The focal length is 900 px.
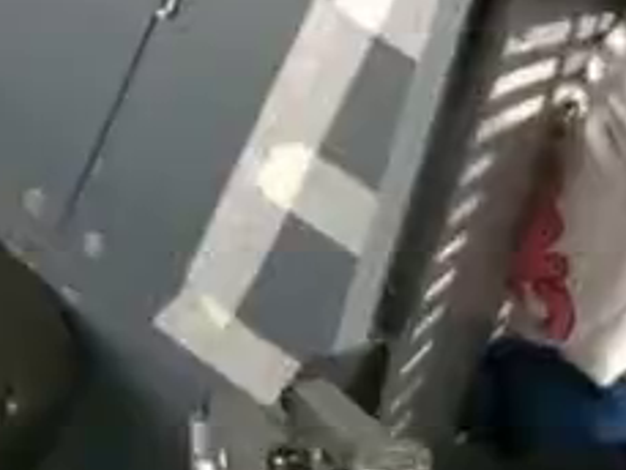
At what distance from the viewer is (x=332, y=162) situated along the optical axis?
37.5cm

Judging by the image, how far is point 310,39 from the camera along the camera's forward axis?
36.0 cm

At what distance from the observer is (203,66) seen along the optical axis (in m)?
0.38

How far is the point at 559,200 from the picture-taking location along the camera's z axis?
31.7 centimetres

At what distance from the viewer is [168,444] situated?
1.481ft

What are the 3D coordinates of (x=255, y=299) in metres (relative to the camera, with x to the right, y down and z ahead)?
(-0.022, 0.027, 0.409)

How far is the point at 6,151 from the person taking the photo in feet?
1.41

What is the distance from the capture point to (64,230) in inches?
17.03

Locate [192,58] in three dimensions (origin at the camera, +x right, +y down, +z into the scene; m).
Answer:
(-0.047, -0.072, 0.382)

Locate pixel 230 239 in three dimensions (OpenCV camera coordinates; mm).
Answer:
(-32, 1, 404)

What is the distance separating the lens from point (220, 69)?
379mm

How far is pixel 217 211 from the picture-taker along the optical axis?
0.40 meters
